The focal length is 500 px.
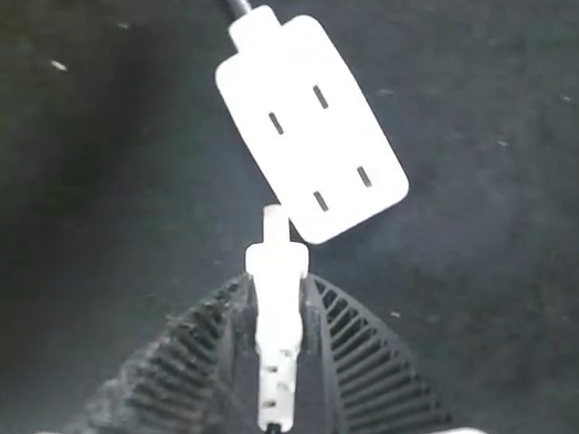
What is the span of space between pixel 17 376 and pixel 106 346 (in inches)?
1.25

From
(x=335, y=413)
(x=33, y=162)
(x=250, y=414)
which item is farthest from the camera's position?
(x=250, y=414)

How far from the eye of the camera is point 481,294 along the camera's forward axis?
0.15 meters

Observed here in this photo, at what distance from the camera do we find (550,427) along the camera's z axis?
16.2cm

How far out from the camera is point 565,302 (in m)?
0.15

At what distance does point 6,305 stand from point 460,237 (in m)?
0.14

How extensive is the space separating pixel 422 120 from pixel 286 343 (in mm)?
70

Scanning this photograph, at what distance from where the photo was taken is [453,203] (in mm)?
143

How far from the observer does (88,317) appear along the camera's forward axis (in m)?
0.16

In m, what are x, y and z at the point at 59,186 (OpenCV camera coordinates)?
(-0.065, -0.009, 0.146)

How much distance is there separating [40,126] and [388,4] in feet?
0.32

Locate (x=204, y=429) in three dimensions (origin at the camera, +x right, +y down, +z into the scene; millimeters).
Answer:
(-14, 35, 84)

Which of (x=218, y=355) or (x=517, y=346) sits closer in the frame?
(x=218, y=355)

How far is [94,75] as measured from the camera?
137mm

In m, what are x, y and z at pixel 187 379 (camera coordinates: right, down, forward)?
(-0.019, 0.030, 0.092)

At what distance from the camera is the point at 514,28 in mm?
129

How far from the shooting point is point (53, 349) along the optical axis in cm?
16.0

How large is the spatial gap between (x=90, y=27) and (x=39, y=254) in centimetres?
6.7

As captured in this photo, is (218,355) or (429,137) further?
(429,137)

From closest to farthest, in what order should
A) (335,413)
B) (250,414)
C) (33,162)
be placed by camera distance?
1. (335,413)
2. (33,162)
3. (250,414)

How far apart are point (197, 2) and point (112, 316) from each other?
9.5 centimetres

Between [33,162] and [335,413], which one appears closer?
[335,413]

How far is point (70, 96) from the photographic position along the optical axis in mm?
138
